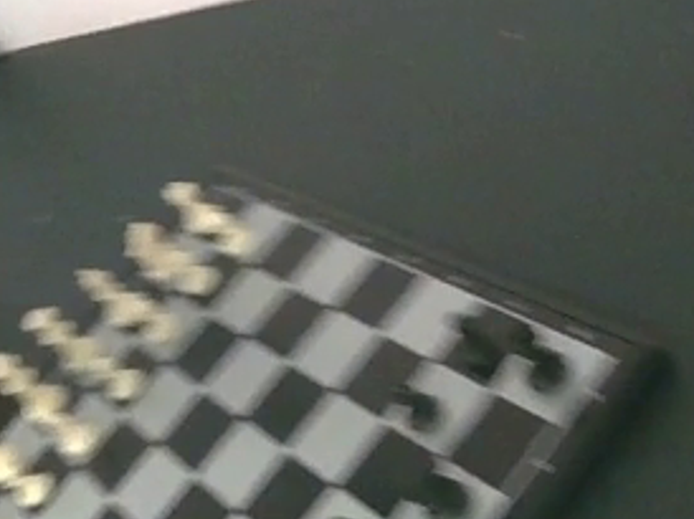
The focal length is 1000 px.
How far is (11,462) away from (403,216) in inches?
8.88

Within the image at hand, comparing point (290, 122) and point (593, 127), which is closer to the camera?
point (593, 127)

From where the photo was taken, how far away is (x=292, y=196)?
0.507 meters

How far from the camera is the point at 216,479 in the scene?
0.412 metres

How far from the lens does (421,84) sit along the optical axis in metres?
0.540

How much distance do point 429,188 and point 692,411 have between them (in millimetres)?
180

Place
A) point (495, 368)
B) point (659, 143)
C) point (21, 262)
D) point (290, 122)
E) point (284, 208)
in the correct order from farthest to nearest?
point (21, 262)
point (290, 122)
point (284, 208)
point (659, 143)
point (495, 368)

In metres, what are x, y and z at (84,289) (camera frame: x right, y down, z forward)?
(-0.152, 0.018, 0.572)

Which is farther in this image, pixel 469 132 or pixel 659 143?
pixel 469 132

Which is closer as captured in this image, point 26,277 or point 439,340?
point 439,340

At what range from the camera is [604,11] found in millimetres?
505

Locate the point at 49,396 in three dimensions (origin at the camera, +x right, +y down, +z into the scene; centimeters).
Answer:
(-14.8, 6.8, 48.7)

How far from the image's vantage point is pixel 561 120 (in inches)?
18.53

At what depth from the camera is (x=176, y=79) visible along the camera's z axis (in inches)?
26.62

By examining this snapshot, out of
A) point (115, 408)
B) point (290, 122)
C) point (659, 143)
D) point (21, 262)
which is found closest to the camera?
point (659, 143)

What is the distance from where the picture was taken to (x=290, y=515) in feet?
1.254

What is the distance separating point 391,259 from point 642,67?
0.490 feet

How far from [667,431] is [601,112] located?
17.0 cm

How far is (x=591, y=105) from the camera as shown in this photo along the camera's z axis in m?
0.467

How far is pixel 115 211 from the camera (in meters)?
0.610

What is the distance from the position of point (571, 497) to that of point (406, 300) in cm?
11.6

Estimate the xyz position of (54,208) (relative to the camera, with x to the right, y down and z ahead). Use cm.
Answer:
(-19.3, -3.3, 65.0)

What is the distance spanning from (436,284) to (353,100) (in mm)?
174
